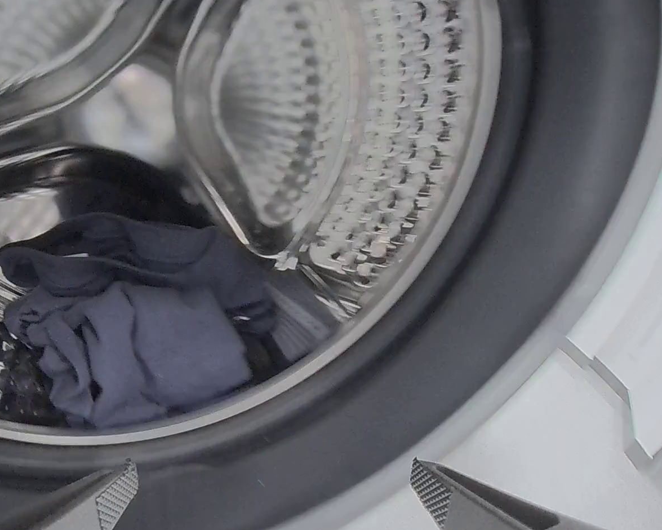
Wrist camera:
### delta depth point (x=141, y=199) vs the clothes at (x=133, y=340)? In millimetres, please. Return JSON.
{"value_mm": 75}

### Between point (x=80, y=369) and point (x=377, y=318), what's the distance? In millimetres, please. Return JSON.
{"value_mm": 180}

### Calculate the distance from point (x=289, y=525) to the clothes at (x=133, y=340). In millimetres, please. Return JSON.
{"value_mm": 137}

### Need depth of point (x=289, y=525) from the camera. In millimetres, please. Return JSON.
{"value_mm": 99}

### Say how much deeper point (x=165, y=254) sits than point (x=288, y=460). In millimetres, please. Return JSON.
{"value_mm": 69}

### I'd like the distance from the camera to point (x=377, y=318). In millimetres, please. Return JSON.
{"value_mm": 170}

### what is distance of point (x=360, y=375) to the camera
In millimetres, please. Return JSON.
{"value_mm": 153}

